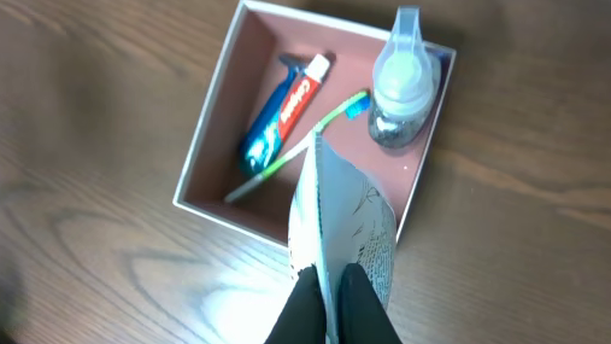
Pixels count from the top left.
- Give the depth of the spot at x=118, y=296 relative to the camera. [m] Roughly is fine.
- 0.47 m or so.
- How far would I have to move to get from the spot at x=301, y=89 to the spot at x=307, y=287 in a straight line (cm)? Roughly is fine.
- Estimated: 33 cm.
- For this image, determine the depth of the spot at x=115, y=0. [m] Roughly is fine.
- I'd say 0.48 m.
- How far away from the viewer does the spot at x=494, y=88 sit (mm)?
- 366 mm or so.
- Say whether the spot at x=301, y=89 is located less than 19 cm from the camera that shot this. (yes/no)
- no
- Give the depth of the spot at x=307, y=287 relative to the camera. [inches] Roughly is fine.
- 3 in from the camera.
